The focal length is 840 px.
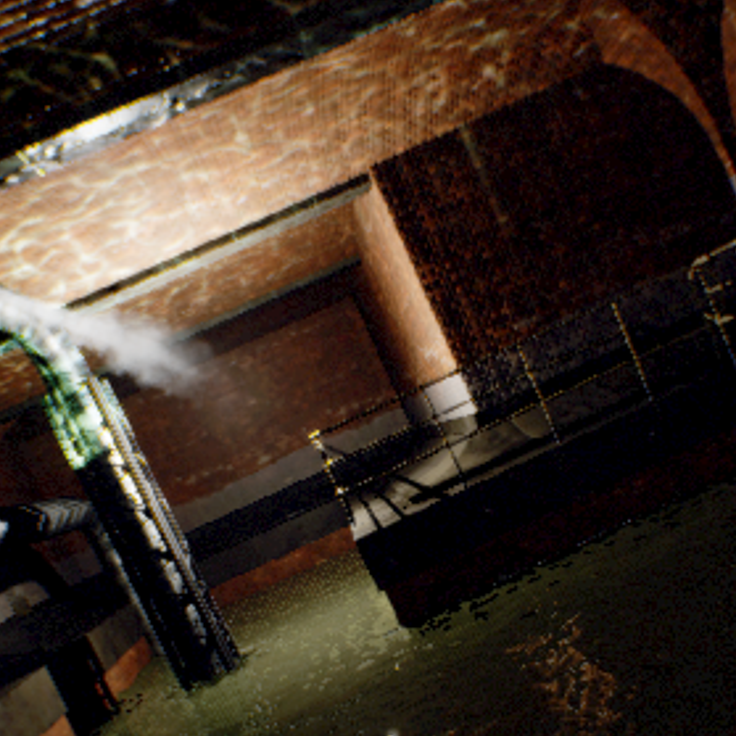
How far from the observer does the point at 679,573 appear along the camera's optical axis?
992 cm

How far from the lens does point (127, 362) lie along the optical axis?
56.5 ft

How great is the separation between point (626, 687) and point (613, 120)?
7.99 m

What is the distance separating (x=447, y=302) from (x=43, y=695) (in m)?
7.73

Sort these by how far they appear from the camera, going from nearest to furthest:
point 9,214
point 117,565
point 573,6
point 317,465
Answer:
point 9,214 < point 573,6 < point 117,565 < point 317,465

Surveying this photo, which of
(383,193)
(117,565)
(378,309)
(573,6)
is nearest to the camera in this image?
(573,6)

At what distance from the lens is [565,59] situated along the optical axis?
1231 centimetres

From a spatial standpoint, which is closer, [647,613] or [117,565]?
[647,613]

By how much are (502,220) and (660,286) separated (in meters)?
2.52

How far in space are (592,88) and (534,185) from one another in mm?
1611

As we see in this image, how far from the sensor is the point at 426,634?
973cm

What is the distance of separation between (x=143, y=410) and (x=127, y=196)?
12170 mm

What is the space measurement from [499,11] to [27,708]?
33.0 ft

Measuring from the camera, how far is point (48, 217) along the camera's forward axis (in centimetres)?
1020

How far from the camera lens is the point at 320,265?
684 inches

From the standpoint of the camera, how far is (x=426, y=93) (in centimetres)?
1155

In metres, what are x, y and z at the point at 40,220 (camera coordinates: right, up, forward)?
(-3.67, 1.55, 10.17)

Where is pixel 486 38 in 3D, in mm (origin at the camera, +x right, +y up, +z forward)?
(1456, 3814, 10905)

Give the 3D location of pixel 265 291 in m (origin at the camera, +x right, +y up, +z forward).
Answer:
(-2.00, 1.35, 17.34)

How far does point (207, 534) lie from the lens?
70.6ft

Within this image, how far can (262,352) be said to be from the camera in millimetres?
22274

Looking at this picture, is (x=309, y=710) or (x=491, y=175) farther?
(x=309, y=710)

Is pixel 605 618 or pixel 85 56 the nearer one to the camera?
pixel 85 56
